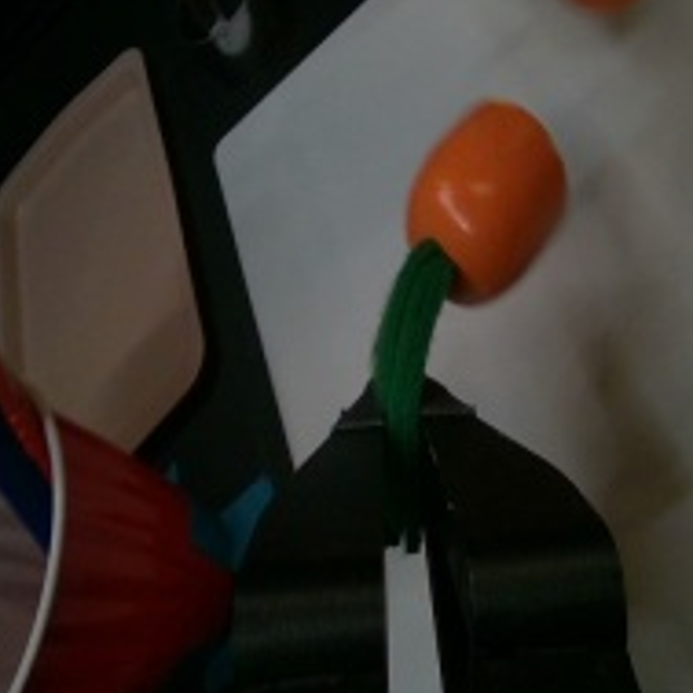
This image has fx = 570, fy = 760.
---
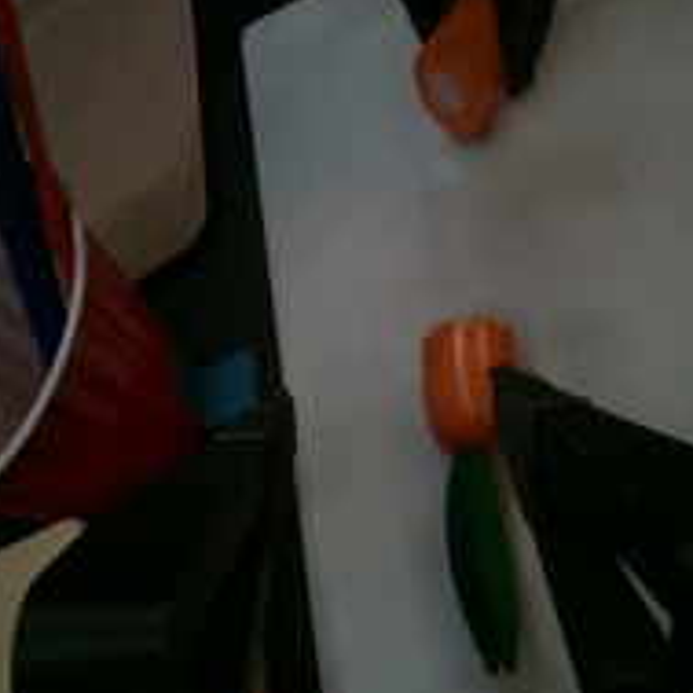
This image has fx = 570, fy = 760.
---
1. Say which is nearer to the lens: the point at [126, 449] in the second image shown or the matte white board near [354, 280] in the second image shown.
Looks like the point at [126, 449] in the second image shown.
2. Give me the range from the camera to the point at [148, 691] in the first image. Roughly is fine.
Approximately 0.22 metres.
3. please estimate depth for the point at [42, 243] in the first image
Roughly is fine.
It's about 0.39 metres away.
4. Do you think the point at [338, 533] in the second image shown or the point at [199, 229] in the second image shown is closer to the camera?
The point at [338, 533] in the second image shown is closer.
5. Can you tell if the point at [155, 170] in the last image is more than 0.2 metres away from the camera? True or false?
True.
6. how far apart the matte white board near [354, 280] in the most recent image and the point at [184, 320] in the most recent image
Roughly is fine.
Approximately 0.09 metres.
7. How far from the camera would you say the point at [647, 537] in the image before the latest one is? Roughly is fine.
Maybe 0.19 metres.
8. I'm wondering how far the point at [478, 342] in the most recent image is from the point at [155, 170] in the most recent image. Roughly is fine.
0.21 metres
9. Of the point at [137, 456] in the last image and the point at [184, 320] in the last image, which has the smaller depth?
Should be the point at [137, 456] in the last image.
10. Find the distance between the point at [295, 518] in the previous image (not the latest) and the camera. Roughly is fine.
Close to 0.09 metres.
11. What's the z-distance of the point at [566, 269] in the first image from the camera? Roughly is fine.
The point at [566, 269] in the first image sits about 0.23 metres away.
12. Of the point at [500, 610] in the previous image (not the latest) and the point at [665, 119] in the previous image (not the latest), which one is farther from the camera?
Looks like the point at [665, 119] in the previous image (not the latest).
